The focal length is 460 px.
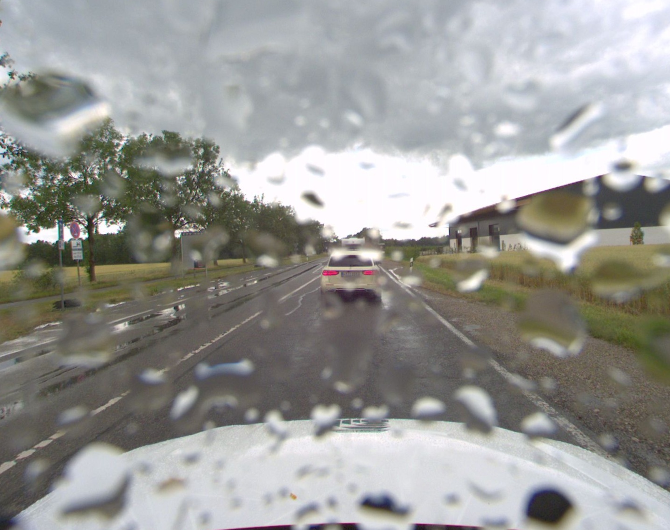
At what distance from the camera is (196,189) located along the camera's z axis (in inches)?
1787

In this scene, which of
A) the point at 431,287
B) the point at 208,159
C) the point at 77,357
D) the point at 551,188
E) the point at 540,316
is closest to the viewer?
the point at 77,357

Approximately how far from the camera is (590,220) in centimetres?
6042

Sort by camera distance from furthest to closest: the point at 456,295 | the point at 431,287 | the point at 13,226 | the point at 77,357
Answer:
the point at 13,226 > the point at 431,287 > the point at 456,295 > the point at 77,357

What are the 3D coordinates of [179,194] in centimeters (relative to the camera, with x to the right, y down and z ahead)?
(-1430, -647, 4230)

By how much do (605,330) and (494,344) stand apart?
2294 millimetres

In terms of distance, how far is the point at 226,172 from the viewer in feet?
140

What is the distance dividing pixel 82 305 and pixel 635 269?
17231 mm

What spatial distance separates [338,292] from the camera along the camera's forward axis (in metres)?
13.2

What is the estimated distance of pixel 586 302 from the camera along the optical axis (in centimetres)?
1258

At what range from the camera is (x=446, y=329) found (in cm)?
853

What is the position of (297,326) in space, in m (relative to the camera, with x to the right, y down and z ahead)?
(-0.75, 1.21, 9.30)

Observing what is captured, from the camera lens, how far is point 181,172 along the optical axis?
3919 centimetres

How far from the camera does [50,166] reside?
27540 millimetres

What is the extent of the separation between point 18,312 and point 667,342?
17834mm

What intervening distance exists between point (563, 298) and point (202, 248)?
82.8 feet

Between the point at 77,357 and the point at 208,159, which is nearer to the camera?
the point at 77,357

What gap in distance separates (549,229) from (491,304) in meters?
55.0

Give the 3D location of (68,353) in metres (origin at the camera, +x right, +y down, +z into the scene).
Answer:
(-4.44, 1.45, 7.80)

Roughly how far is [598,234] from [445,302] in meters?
58.0

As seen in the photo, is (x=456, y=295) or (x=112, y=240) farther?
(x=112, y=240)

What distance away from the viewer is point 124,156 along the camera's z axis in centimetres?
2889

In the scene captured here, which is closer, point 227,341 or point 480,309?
point 227,341
